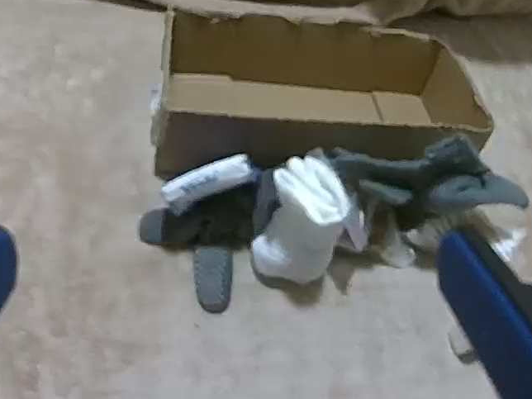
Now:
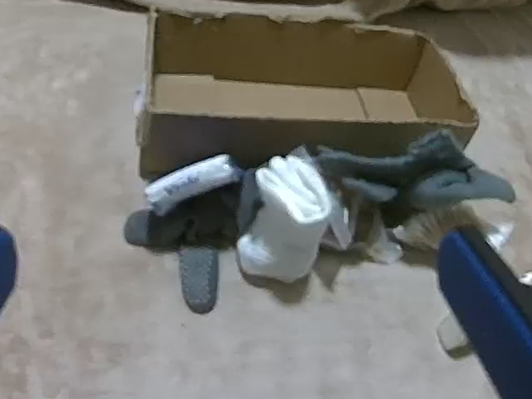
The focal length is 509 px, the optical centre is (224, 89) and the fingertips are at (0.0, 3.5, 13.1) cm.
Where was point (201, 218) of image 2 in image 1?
[217, 218]
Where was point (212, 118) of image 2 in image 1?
[230, 118]
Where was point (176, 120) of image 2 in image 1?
[193, 119]
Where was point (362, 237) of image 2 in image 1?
[376, 240]
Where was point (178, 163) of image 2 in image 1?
[194, 163]
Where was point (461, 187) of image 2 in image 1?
[475, 193]
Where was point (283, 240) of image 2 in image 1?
[299, 241]
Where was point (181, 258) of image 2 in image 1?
[195, 259]
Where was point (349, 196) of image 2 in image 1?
[365, 198]
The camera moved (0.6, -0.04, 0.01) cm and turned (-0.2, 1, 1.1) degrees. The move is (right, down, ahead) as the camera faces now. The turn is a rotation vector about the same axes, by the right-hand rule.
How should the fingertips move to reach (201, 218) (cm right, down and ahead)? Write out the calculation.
In image 1: (217, 218)
Lens distortion: small
With the camera's turn undone = (217, 218) rotated by (0.2, -1, -1.1) degrees = (211, 216)
Shift in x = 211 - 201 = 10 px
Pixels from centre = 211 - 224 = -13 px
Depth = (focal length × move right - pixels from centre × move ahead) / shift = (509 × 0.6 - (-13) × 0.01) / 10 = (305.4 - (-0.13)) / 10 = 305.53 / 10 = 30.6 cm
Right of the camera ≈ -1.4 cm
Down from the camera ≈ 7.9 cm
From the fingertips = (right, down, depth) - fingertips = (-1.4, 7.9, 30.6) - (0.0, 3.5, 13.1) = (-1.4, 4.4, 17.5) cm
Between the fingers? no
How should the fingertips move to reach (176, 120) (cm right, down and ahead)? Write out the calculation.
In image 1: (193, 119)
Lens distortion: small
With the camera's turn undone = (193, 119) rotated by (0.2, -1, -1.1) degrees = (185, 118)
Shift in x = 185 - 176 = 9 px, too small to triangulate
Depth ≈ 32.6 cm
Right of the camera = (x - centre x) × depth / focal length = (176 - 224) × 32.6 / 509 = -3.1 cm
Down from the camera = (y - centre y) × depth / focal length = (120 - 89) × 32.6 / 509 = 2.0 cm
From the fingertips = (right, down, depth) - fingertips = (-3.1, 2.0, 32.6) - (0.0, 3.5, 13.1) = (-3.1, -1.5, 19.5) cm
Between the fingers? no
